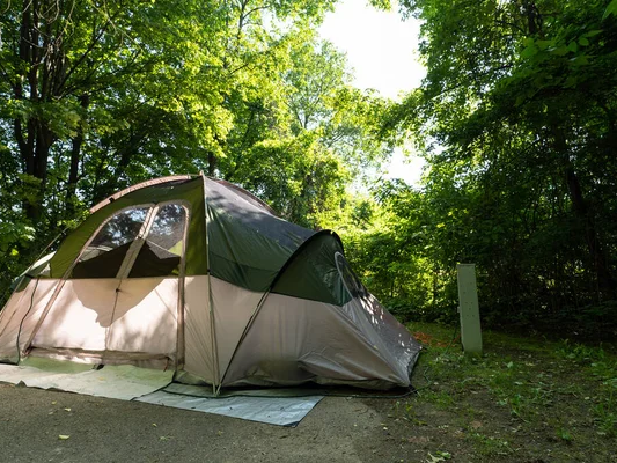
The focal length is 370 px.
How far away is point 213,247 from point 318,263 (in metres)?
1.08

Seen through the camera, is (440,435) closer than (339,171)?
Yes

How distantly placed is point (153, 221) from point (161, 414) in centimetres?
210

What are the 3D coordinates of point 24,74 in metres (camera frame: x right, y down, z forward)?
(-5.94, -3.29, 7.88)

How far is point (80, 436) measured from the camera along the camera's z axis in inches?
100

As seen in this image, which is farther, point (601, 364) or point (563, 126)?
point (563, 126)

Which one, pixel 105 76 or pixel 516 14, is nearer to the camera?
pixel 516 14

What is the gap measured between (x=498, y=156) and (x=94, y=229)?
577 cm

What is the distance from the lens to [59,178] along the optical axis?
359 inches

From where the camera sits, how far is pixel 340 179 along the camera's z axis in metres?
16.5

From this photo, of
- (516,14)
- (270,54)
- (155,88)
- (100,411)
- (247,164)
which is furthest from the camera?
(247,164)

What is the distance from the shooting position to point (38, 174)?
8.64 metres

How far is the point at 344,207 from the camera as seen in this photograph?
18.4 meters

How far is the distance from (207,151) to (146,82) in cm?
359

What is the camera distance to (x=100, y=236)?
171 inches

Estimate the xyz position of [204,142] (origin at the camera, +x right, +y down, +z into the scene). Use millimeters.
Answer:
(-3000, -2559, 10679)

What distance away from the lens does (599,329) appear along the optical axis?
4.94 meters

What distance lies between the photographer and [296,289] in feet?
11.8

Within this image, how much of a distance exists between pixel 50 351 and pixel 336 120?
7.70 meters

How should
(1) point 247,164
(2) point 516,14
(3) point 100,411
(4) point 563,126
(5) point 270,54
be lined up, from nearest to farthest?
(3) point 100,411
(4) point 563,126
(2) point 516,14
(5) point 270,54
(1) point 247,164

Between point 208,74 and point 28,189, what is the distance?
4.57 m

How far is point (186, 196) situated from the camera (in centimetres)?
414

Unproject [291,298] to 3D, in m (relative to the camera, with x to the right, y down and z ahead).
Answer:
(-0.16, 0.65, 3.55)
